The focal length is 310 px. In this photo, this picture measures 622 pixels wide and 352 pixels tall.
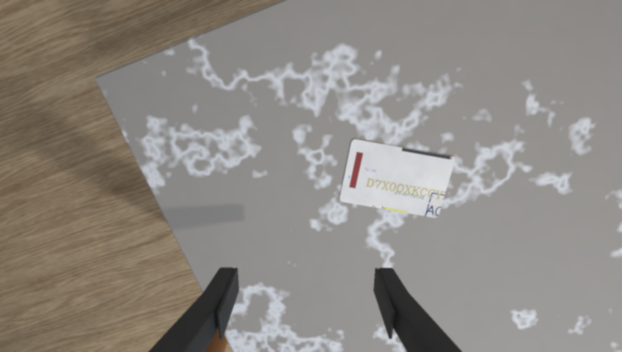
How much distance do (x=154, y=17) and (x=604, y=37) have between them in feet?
3.289

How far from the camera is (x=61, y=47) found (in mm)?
907

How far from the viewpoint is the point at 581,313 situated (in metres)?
0.283

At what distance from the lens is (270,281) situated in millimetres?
281

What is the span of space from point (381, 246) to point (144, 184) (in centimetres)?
95.8

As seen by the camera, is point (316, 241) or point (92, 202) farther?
point (92, 202)

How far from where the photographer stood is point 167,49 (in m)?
0.233

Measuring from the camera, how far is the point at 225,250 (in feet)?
0.898

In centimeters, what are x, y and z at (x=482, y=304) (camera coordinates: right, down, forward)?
(15.9, 11.9, 28.3)

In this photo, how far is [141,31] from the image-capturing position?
89.2 cm

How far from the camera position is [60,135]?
97.3 centimetres

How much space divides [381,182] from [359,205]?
26mm

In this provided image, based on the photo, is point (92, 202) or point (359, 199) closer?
point (359, 199)

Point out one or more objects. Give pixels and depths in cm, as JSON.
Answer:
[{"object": "card", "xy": [396, 178], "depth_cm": 25.4}]

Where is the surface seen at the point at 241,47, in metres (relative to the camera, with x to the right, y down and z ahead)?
(-0.052, -0.097, 0.231)

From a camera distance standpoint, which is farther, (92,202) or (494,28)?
(92,202)

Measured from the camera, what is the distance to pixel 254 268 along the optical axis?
278mm

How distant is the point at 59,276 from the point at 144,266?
1.043 feet
